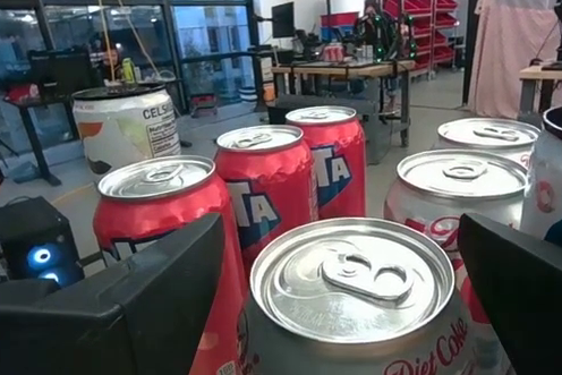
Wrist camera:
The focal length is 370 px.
The pale Diet Coke can at (452, 182) lies to the gripper's right.
In its own frame, the gripper should go toward the tall silver can at (503, 137) by 89 mm right and 3 mm up.
The along-axis distance from the fingertips to the tall silver can at (503, 137) works out to 92 mm.
The pale Diet Coke can at (452, 182) lies ahead of the gripper tips, along the gripper axis, by 40 mm.
